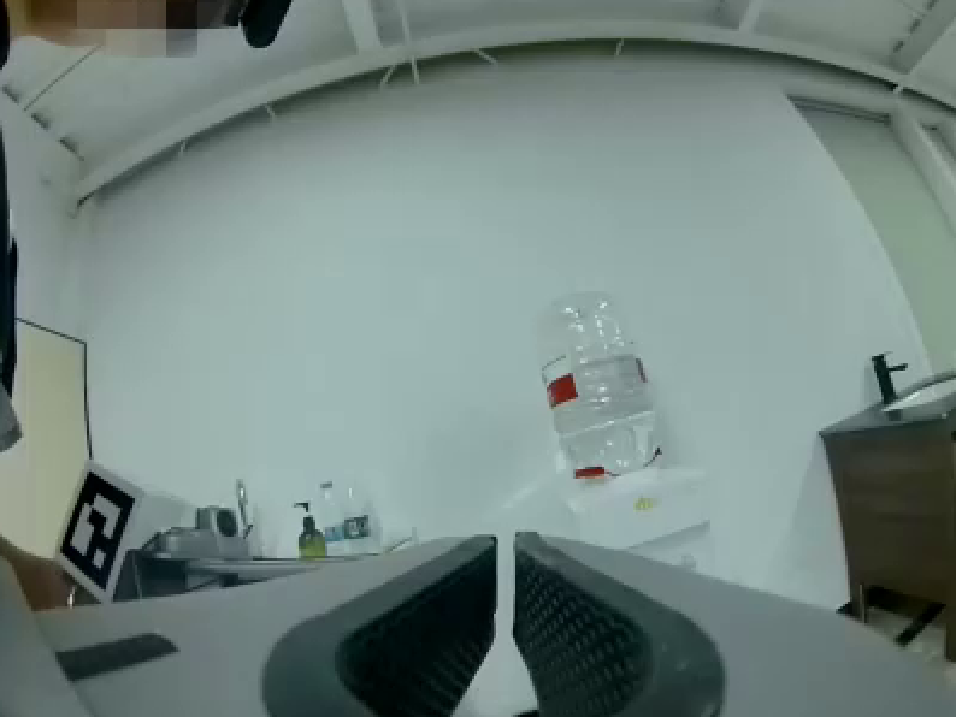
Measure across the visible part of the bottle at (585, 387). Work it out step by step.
True size: about 22.8 cm
Opposite edges: (549, 396), (643, 373)
Size in pixels = sqrt((643 - 549)^2 + (396 - 373)^2) = 97 px
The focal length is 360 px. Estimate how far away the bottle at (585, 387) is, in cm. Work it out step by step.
Distance = focal length * true size / size in pixels = 360 * 22.8 / 97 = 84.6 cm
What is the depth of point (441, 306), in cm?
118.5
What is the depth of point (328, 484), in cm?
94.0
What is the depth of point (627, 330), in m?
0.876
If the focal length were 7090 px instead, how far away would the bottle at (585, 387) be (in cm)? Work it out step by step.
Distance = focal length * true size / size in pixels = 7090 * 22.8 / 97 = 1666.5 cm
